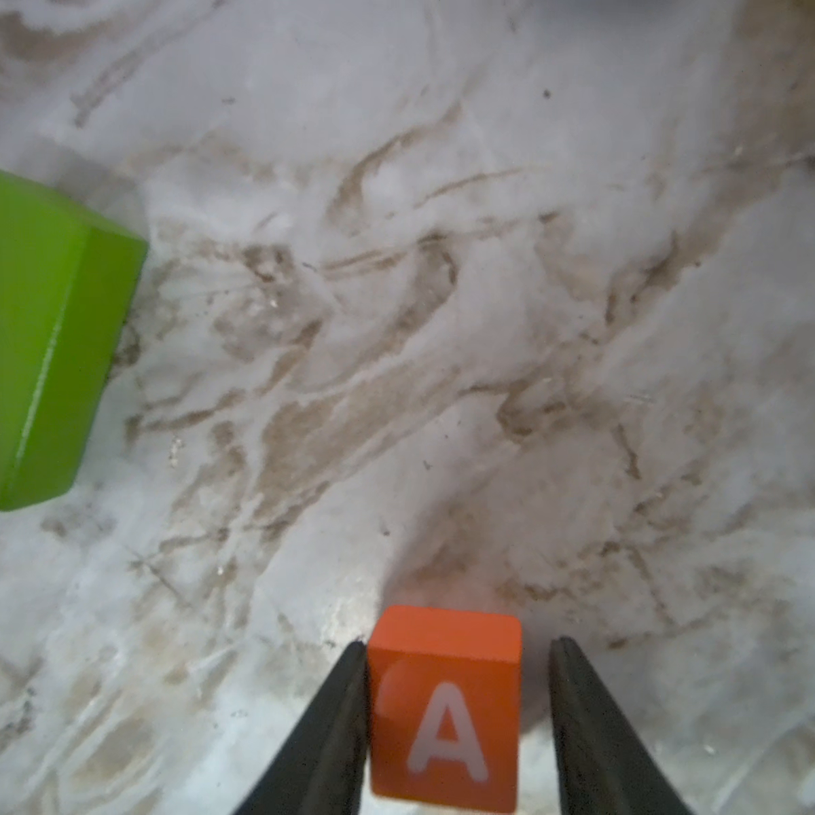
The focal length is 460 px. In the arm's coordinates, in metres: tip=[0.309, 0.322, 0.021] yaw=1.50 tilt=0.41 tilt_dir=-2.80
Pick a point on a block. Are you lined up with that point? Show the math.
Block: pixel (446, 712)
Spot straight below the gripper: (464, 666)
Offset right in the image ~ 0.000 m
Offset up in the image ~ 0.003 m
Image right, in the arm's axes = (cos(yaw), sin(yaw)) = (cos(1.50), sin(1.50)) = (0.071, 0.997)
Image up, in the arm's axes = (-sin(yaw), cos(yaw)) = (-0.997, 0.071)
Move = offset right * image right + offset up * image up = 0.000 * (0.071, 0.997) + 0.003 * (-0.997, 0.071) = (-0.003, 0.000) m
New position = tip + move = (0.309, 0.322) + (-0.003, 0.000) = (0.306, 0.322) m
Distance to move = sqrt((-0.003)**2 + 0.000**2) = 0.003 m
Lined up (within 0.02 m)? 0.003 < 0.02, so yes
